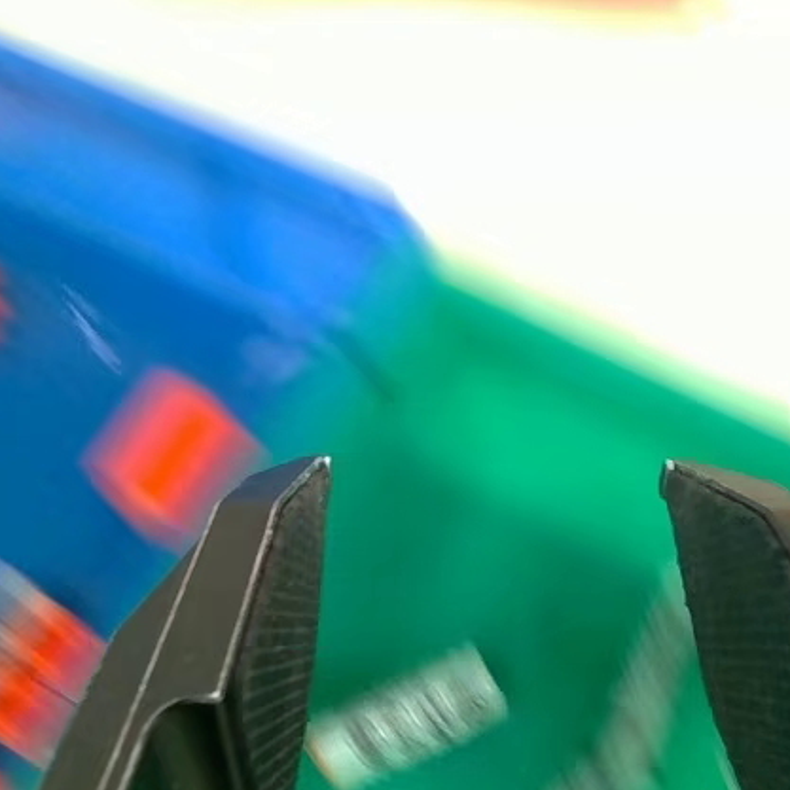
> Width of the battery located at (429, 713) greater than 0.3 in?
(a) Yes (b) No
(a)
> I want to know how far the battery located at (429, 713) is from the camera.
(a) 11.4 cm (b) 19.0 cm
(b)
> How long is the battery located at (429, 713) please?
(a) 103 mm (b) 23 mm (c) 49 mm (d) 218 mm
(c)
